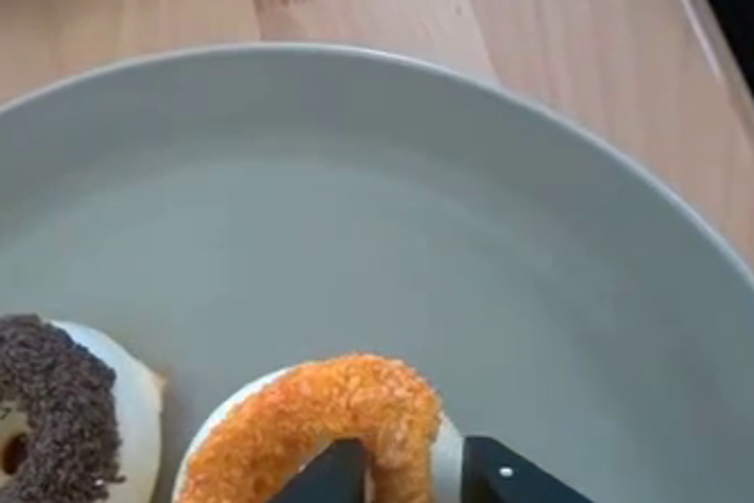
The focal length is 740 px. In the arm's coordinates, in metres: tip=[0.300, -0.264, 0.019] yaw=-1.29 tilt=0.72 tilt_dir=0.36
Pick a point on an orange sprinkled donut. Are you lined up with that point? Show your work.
Orange sprinkled donut: pixel (250, 447)
Where the gripper would land, going straight down: (390, 474)
Gap right in the picture ~ -0.020 m
Gap up in the picture ~ 0.003 m
Picture right, in the arm's axes = (cos(yaw), sin(yaw)) = (cos(-1.29), sin(-1.29)) = (0.277, -0.961)
Picture up, in the arm's axes = (-sin(yaw), cos(yaw)) = (0.961, 0.277)
Move = gap right * picture right + gap up * picture up = -0.020 * (0.277, -0.961) + 0.003 * (0.961, 0.277) = (-0.003, 0.020) m
Target = tip + move = (0.300, -0.264) + (-0.003, 0.020) = (0.297, -0.244) m
Length of the move = sqrt((-0.003)**2 + 0.020**2) = 0.02022 m
Lined up (within 0.02 m)? 0.02022 >= 0.02, so no
